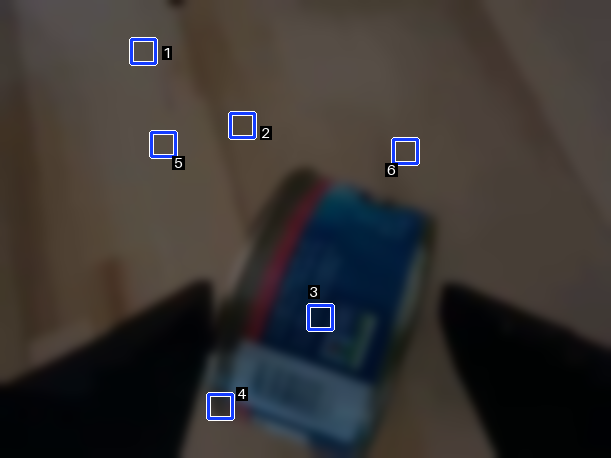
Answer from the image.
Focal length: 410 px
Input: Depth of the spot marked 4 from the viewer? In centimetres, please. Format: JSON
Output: {"result_cm": 10.3}
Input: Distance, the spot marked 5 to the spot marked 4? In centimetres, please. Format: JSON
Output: {"result_cm": 15.9}
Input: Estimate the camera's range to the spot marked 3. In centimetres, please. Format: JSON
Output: {"result_cm": 9.9}
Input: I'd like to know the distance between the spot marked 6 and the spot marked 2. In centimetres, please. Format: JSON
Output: {"result_cm": 8.3}
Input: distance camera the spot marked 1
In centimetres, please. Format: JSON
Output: {"result_cm": 23.8}
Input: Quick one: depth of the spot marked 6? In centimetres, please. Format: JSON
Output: {"result_cm": 18.7}
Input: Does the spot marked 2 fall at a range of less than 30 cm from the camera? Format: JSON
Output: {"result": true}
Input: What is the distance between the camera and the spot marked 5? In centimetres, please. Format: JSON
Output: {"result_cm": 22.1}
